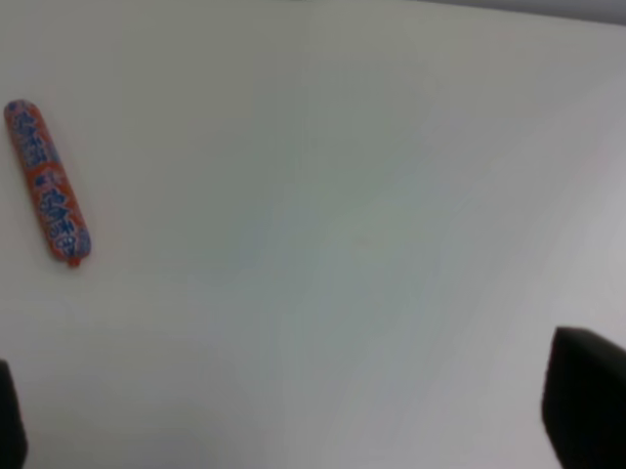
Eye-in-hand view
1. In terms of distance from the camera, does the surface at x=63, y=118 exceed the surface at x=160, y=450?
yes
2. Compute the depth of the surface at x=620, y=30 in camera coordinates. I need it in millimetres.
610 mm
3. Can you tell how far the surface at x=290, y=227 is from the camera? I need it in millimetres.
456 mm
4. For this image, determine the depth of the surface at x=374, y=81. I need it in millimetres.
550 mm
